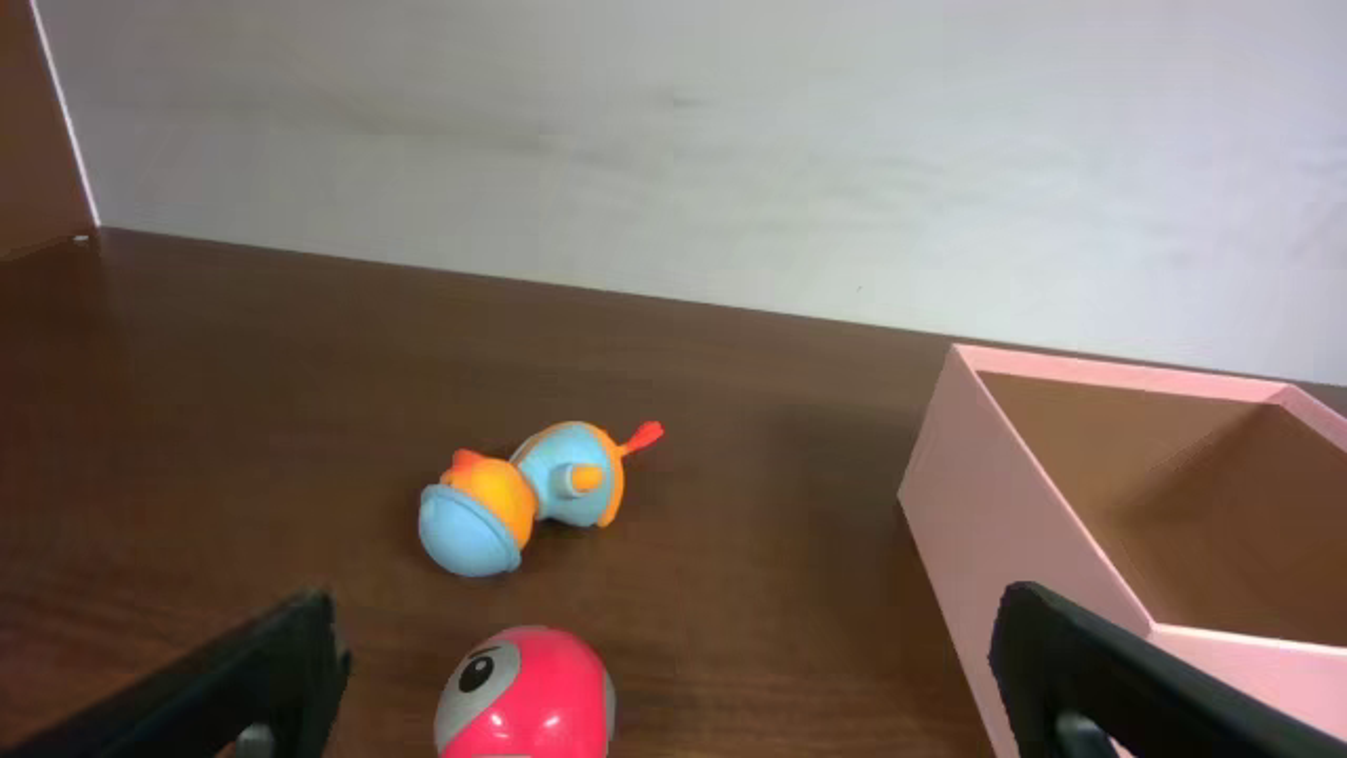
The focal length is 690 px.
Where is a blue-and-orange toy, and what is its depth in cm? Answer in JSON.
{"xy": [558, 483], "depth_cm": 32.9}
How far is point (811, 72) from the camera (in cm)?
53.4
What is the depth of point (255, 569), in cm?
31.0
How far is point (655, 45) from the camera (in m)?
0.53
